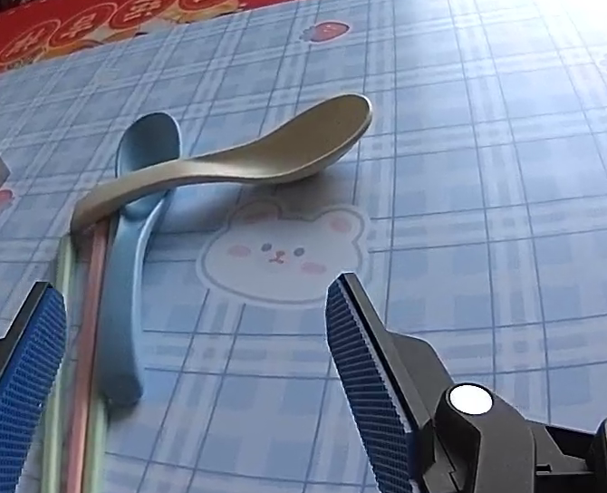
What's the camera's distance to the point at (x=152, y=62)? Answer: Roughly 361 millimeters.
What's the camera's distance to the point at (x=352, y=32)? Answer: Roughly 311 millimeters.
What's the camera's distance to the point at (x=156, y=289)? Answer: Roughly 215 millimeters.
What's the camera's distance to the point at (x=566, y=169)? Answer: Roughly 199 millimeters.
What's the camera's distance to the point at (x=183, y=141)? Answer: Roughly 281 millimeters.
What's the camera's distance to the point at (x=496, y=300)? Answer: Roughly 173 millimeters.
